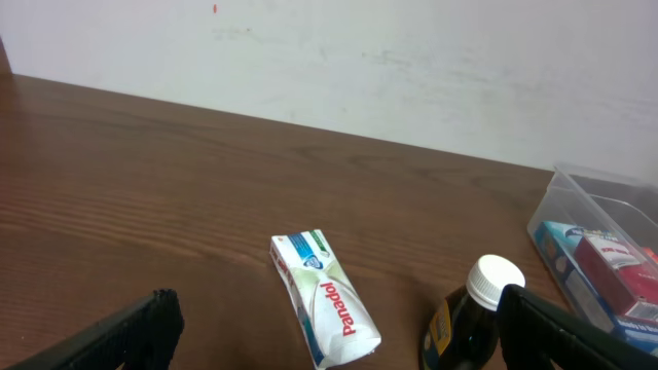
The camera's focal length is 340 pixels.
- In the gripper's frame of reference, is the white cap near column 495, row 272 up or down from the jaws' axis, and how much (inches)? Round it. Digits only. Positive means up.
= -3
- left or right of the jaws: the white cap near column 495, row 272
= right
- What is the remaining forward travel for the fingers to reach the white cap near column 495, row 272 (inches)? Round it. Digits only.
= 4
